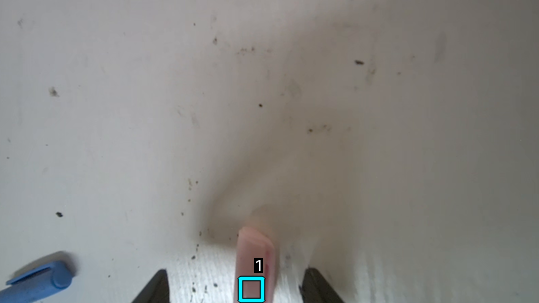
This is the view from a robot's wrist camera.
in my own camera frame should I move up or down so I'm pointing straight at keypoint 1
Down.
